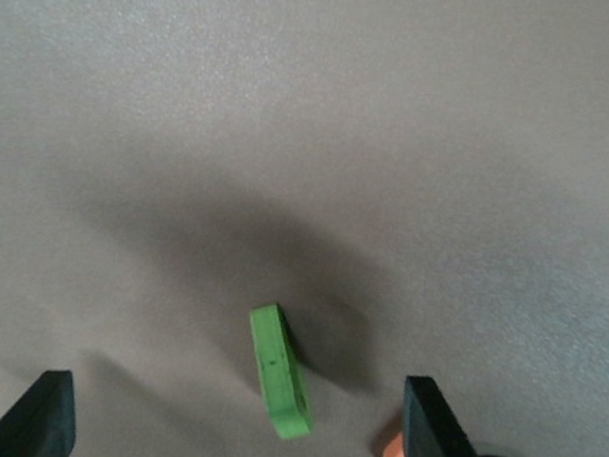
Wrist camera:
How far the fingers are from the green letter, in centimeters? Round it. 2 centimeters.
